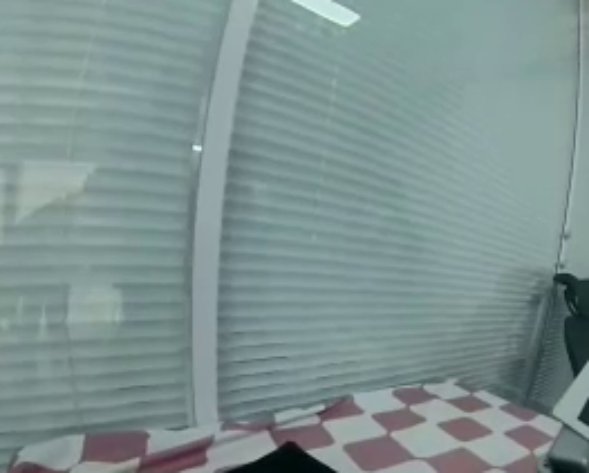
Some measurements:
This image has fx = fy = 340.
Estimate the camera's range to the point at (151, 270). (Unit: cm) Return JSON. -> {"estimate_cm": 42.8}
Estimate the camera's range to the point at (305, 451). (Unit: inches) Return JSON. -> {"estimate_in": 14.8}
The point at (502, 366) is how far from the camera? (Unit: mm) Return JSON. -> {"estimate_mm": 809}
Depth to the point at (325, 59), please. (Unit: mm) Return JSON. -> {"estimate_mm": 529}
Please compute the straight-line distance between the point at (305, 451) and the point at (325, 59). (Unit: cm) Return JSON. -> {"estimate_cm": 56.9}
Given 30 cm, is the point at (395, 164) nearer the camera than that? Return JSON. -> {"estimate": false}
